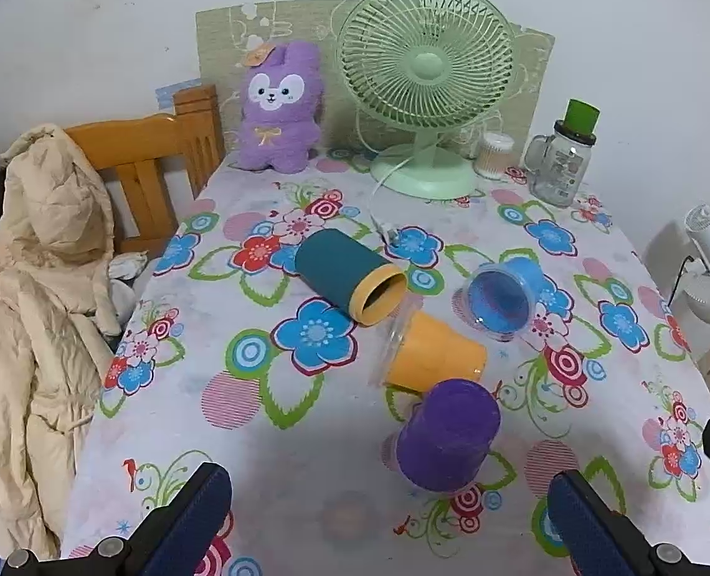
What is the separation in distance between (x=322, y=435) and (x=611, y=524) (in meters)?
0.258

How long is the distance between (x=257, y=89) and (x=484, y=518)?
2.059ft

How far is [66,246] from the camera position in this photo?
1.775 ft

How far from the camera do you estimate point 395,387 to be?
12.91 inches

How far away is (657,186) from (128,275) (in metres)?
1.153

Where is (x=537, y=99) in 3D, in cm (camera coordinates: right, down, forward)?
(31.7, -36.2, 58.4)

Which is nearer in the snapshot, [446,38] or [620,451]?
[620,451]

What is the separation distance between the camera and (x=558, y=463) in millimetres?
271

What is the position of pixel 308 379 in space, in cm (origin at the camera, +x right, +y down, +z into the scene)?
(-4.2, 8.0, 33.1)

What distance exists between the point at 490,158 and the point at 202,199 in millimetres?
469

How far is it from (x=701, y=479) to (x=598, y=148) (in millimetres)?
636

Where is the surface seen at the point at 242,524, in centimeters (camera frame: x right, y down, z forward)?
(-8.9, 17.2, 23.7)

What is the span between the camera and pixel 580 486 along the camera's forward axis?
0.260 feet

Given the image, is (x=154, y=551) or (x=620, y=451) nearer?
(x=154, y=551)

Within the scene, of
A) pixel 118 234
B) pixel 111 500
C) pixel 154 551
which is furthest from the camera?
pixel 118 234

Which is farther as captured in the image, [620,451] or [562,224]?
[562,224]

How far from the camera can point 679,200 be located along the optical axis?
0.667 m

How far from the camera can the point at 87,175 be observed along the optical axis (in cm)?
61.5

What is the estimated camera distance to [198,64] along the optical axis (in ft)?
1.824

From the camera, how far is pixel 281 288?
1.357ft

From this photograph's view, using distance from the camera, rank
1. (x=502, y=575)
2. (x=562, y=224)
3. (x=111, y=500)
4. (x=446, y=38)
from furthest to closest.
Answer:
(x=562, y=224) > (x=446, y=38) > (x=111, y=500) > (x=502, y=575)

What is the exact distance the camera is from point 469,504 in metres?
0.250

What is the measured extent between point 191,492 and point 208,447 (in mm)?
227
